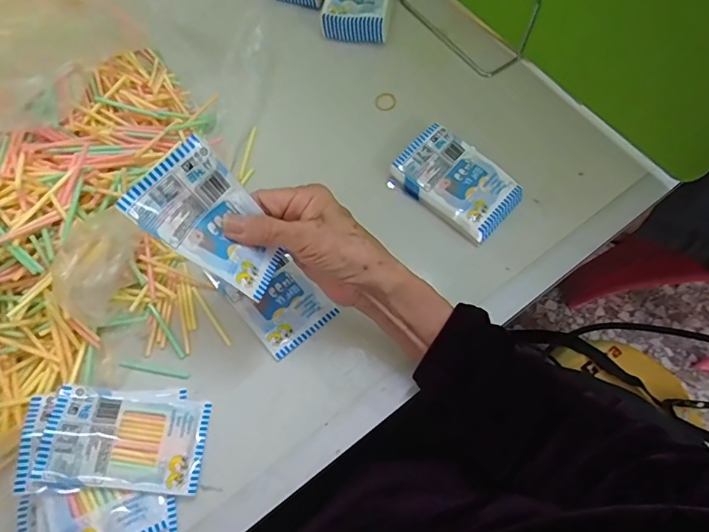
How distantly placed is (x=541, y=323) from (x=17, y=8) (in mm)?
907

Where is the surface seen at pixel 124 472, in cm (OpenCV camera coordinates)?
(-15.8, 14.2, 33.5)

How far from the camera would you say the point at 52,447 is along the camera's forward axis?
1.060 feet

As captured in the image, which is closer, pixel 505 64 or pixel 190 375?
pixel 190 375

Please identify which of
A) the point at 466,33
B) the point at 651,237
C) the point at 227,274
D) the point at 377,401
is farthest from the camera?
the point at 651,237

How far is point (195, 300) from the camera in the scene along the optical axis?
404mm

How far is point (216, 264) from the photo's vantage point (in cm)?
31.6

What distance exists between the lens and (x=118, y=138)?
43.8 cm

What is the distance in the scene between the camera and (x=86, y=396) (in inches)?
13.72

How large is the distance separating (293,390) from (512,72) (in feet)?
1.281

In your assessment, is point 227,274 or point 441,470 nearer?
point 227,274

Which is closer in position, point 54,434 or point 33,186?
point 54,434

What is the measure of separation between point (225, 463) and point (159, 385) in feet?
0.262

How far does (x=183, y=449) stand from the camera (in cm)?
35.4

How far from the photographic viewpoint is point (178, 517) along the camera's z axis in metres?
0.343

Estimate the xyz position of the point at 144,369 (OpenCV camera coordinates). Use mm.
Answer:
(-165, 81, 384)

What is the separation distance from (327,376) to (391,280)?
105mm

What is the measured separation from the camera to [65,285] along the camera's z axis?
0.346 metres

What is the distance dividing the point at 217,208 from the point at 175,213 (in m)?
0.029

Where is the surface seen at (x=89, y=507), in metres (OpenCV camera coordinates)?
(-0.176, 0.160, 0.325)

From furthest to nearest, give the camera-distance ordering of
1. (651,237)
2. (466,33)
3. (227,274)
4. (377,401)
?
(651,237)
(466,33)
(377,401)
(227,274)

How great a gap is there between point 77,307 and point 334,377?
19.6cm

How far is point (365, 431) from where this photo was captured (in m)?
0.370
